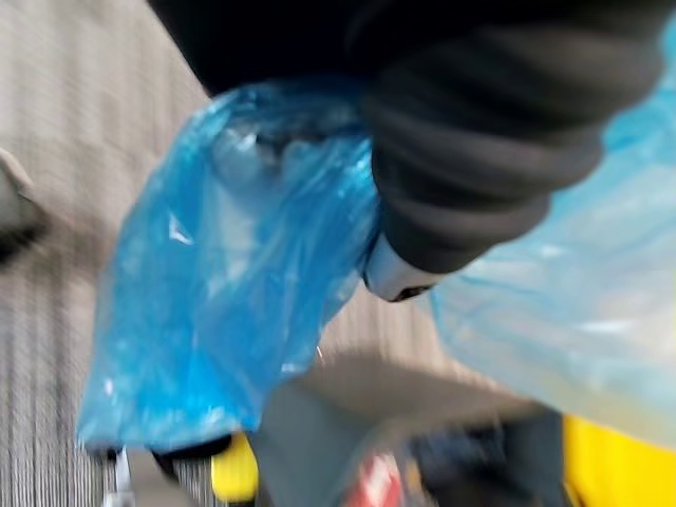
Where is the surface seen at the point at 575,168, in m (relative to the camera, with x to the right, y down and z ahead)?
(0.035, -0.014, 0.049)

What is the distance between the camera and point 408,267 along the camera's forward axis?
88 mm

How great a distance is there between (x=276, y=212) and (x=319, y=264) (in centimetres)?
2.3

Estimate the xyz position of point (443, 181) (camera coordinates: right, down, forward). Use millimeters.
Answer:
(16, -14, 54)

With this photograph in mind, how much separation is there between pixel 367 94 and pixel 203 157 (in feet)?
0.20

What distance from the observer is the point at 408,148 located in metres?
0.06

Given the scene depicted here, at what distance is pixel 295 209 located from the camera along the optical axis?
0.10 metres

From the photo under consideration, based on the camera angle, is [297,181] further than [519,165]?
Yes

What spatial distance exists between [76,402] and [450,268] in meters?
0.55

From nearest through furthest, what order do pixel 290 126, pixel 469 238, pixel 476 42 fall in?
pixel 476 42
pixel 469 238
pixel 290 126

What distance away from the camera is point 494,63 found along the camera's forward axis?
42 millimetres

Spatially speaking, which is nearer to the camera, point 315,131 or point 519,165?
point 519,165

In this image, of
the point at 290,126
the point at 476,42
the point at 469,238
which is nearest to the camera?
the point at 476,42

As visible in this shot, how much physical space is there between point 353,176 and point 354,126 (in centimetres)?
1.4

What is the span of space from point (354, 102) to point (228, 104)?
34 millimetres

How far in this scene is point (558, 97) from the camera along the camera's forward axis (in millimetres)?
41

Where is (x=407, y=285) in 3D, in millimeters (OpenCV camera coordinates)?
(19, 8, 102)

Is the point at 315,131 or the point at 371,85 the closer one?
the point at 371,85

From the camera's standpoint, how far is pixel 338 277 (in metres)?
0.11

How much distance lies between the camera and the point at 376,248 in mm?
100

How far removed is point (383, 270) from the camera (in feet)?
0.33

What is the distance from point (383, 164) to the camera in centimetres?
6.3

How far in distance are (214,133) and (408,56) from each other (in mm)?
64
